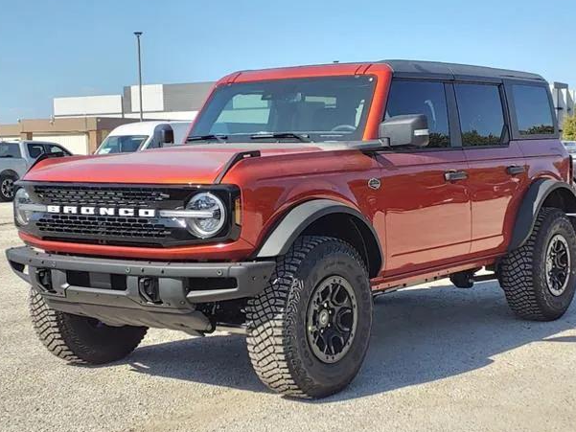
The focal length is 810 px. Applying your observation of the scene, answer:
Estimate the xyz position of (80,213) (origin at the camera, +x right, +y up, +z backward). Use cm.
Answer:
(-118, 2, -459)

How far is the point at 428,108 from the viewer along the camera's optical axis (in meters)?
5.94

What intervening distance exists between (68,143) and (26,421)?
54.5 m

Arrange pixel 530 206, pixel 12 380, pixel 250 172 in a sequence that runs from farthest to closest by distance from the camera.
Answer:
pixel 530 206 > pixel 12 380 > pixel 250 172

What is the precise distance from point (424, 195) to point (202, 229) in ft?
6.21

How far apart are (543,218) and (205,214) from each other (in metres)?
3.64

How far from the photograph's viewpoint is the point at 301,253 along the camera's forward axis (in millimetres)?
4539

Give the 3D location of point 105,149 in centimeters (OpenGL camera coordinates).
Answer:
(-434, 158, -1921)

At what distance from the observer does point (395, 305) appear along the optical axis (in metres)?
7.65

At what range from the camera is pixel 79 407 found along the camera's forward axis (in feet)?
15.3

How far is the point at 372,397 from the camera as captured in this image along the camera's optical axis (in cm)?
471

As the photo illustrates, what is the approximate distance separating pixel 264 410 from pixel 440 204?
2041 mm

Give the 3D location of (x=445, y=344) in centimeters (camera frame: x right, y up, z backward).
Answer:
(117, -95, -597)

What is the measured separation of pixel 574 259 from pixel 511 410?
305 centimetres

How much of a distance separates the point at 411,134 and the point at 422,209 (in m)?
0.65

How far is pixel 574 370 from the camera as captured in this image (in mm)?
5220

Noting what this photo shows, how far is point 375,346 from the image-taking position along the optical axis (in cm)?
595

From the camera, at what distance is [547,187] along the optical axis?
6.69 meters

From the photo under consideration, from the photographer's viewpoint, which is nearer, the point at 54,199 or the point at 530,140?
the point at 54,199

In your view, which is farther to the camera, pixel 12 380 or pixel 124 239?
pixel 12 380

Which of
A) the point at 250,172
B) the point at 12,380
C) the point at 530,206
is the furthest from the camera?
the point at 530,206

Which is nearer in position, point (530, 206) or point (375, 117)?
point (375, 117)

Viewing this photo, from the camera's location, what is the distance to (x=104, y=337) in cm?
557
